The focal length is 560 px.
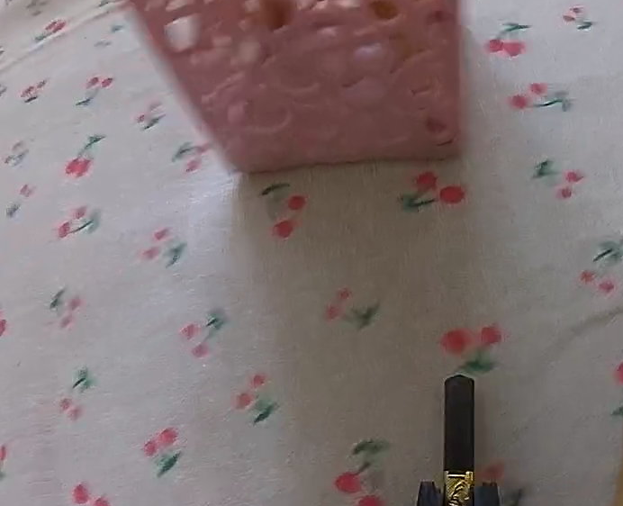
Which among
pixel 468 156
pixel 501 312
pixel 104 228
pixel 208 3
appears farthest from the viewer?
pixel 104 228

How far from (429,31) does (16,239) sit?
0.518ft

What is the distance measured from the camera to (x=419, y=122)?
0.455ft

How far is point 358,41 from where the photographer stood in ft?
0.38

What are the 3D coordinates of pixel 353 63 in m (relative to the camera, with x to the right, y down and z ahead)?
(0.007, -0.043, 0.121)

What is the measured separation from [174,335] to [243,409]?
0.100ft

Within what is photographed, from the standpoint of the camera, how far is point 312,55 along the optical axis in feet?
0.39

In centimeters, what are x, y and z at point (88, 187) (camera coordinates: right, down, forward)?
(-7.9, -2.6, 18.5)

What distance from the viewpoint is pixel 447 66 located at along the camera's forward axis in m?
0.12

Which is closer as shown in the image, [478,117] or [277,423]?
[277,423]

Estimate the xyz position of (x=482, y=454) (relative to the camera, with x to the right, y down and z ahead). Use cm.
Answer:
(3.8, 4.6, 11.6)

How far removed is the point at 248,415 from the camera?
0.445 feet

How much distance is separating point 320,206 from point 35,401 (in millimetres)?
106

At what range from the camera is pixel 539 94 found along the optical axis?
6.11 inches

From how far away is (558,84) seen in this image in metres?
0.16

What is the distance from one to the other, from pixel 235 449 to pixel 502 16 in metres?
0.16

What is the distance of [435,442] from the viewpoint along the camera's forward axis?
0.395ft

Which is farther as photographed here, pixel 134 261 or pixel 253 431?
pixel 134 261

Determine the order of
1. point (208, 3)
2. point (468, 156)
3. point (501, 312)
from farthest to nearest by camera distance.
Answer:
point (468, 156) > point (501, 312) > point (208, 3)

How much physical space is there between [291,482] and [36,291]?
0.362 feet

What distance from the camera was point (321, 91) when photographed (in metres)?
0.13

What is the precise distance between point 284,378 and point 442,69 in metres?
0.08
